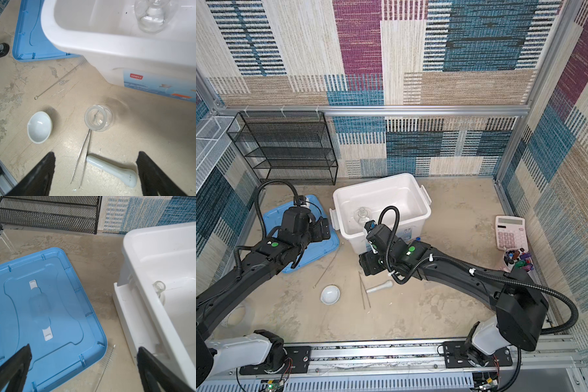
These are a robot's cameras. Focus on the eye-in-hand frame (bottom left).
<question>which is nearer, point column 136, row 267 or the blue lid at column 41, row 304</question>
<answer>Point column 136, row 267.</answer>
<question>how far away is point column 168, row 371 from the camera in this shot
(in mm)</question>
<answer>77 millimetres.</answer>
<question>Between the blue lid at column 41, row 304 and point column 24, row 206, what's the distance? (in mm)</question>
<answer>324 millimetres.</answer>
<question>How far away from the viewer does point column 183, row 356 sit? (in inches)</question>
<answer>4.5 inches.</answer>
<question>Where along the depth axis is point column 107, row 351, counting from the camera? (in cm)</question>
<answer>26.3 centimetres.</answer>
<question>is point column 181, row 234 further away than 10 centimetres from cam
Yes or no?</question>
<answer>Yes.</answer>
